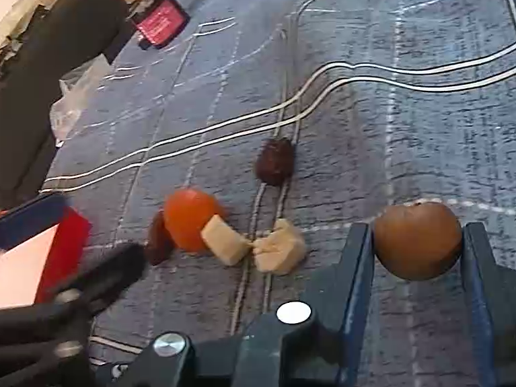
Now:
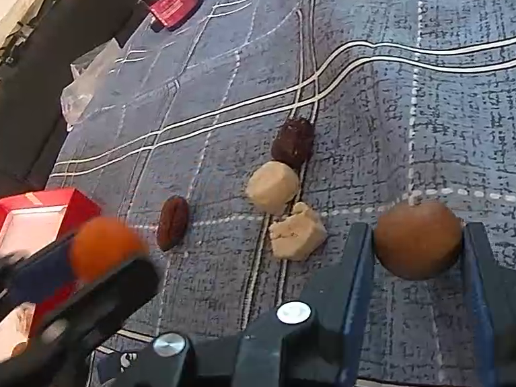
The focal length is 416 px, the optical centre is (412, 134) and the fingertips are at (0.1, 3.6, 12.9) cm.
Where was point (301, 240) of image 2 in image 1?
[282, 255]
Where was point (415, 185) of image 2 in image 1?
[394, 199]
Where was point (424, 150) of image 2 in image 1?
[400, 165]
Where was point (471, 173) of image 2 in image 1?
[444, 183]
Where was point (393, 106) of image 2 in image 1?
[371, 124]
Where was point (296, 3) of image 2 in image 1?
[279, 24]
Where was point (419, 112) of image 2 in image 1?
[395, 128]
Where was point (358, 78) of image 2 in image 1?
[337, 98]
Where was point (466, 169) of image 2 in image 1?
[440, 180]
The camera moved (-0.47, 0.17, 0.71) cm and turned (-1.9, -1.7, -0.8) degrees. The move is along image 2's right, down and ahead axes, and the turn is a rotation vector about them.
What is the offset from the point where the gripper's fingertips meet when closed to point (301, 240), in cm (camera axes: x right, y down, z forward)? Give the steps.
In image 1: (282, 255)
Lens distortion: too large to triangulate
Estimated depth ≈ 15.5 cm
Right of the camera ≈ -4.4 cm
Down from the camera ≈ 4.2 cm
Offset = (right, down, depth) - fingertips = (-4.4, 4.2, 15.5) - (0.1, 3.6, 12.9) = (-4.5, 0.6, 2.6) cm
Between the fingers? no
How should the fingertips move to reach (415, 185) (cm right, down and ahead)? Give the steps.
In image 1: (394, 199)
Lens distortion: small
Without the rotation = (394, 199) rotated by (1.9, 1.7, 0.8) degrees = (406, 185)
Shift in x = 406 - 415 = -9 px, too small to triangulate
Estimated depth ≈ 15.0 cm
Right of the camera = (x - centre x) * depth / focal length = (415 - 412) * 15.0 / 416 = 0.1 cm
Down from the camera = (y - centre y) * depth / focal length = (185 - 134) * 15.0 / 416 = 1.8 cm
Offset = (right, down, depth) - fingertips = (0.1, 1.8, 15.0) - (0.1, 3.6, 12.9) = (0.0, -1.8, 2.1) cm
Between the fingers? no
